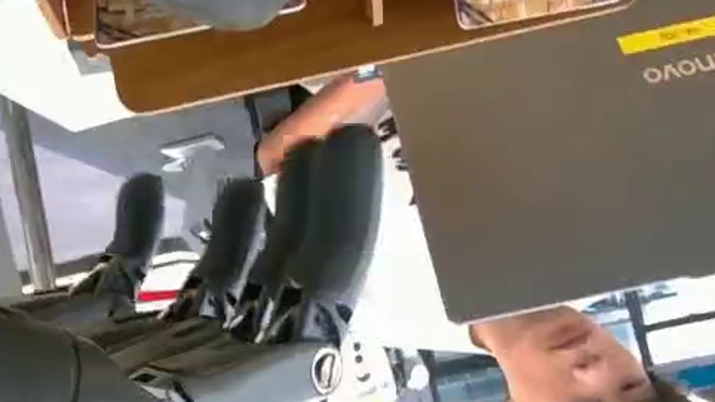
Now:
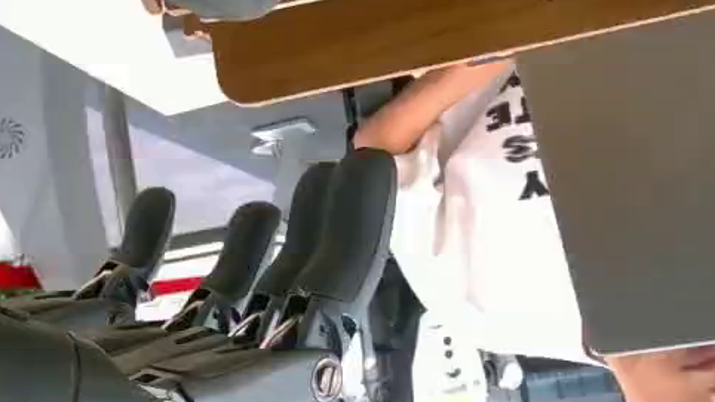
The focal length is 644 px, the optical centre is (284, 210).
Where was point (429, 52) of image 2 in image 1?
[288, 71]
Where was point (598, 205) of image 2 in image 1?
[452, 199]
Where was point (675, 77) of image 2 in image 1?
[510, 91]
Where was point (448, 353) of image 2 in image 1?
[358, 358]
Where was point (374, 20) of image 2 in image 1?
[244, 44]
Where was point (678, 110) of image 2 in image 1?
[513, 118]
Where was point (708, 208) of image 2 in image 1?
[537, 198]
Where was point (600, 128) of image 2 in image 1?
[452, 134]
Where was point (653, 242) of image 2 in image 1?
[496, 228]
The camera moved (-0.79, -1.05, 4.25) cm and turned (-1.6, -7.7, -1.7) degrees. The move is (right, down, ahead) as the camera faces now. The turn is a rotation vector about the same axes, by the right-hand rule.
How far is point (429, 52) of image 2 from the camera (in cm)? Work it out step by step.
Match in image 1: (288, 71)
Lens distortion: small
With the camera's turn undone = (288, 71) rotated by (1.6, 7.7, 1.7) degrees = (380, 52)
Disparity in x = 380 - 429 = -49 px
Pixels from centre = 380 - 284 = 96 px
Depth = (focal length × move right - pixels from centre × move ahead) / disparity = (644 × (-0.79) - 96 × 4.25) / (-49) = (-508.76 - 408) / (-49) = -916.76 / (-49) = 18.7 cm
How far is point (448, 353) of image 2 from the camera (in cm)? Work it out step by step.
Match in image 1: (358, 358)
Lens distortion: small
With the camera's turn undone = (358, 358) rotated by (1.6, 7.7, 1.7) degrees = (443, 346)
Disparity in y = 346 - 353 = -7 px, too small to triangulate
Depth ≈ 184.0 cm
